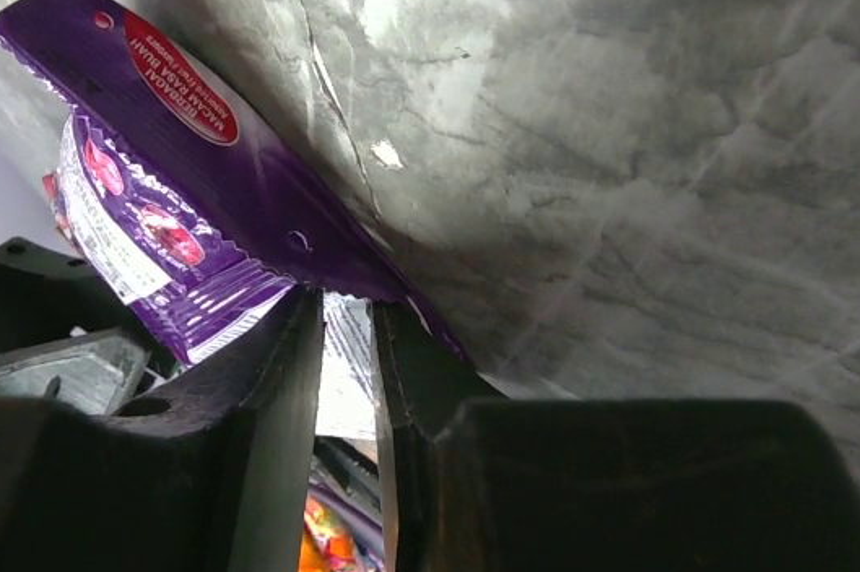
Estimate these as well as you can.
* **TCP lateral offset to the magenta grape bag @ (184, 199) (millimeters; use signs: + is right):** -28
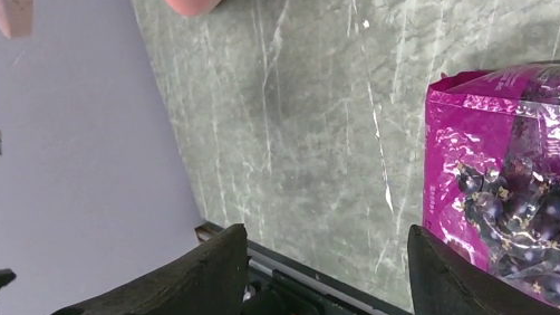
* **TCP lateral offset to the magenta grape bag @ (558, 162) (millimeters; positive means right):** 95
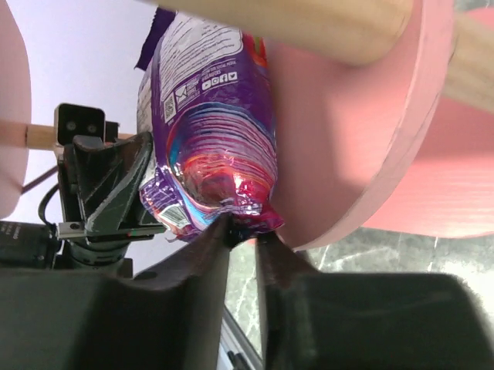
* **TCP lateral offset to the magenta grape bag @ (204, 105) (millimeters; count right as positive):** -17
